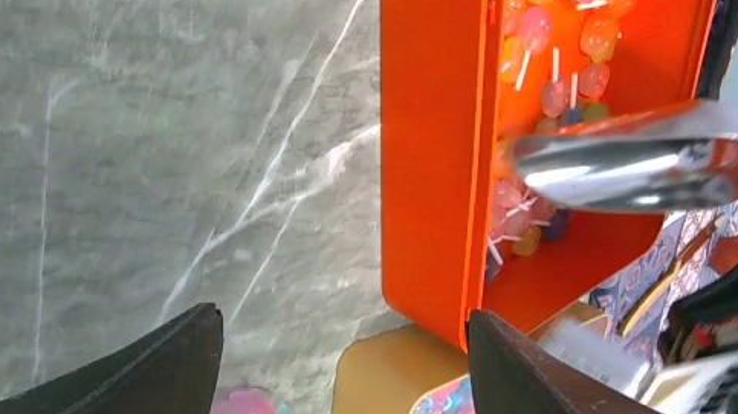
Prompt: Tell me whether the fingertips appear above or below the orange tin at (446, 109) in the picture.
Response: Below

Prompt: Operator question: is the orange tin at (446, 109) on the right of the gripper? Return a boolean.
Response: True

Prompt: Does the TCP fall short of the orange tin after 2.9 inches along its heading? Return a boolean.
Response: True

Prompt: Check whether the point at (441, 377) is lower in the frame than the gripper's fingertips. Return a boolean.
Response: True

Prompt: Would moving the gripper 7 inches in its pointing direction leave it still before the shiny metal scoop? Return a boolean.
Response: False

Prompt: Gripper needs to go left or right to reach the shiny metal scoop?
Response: right

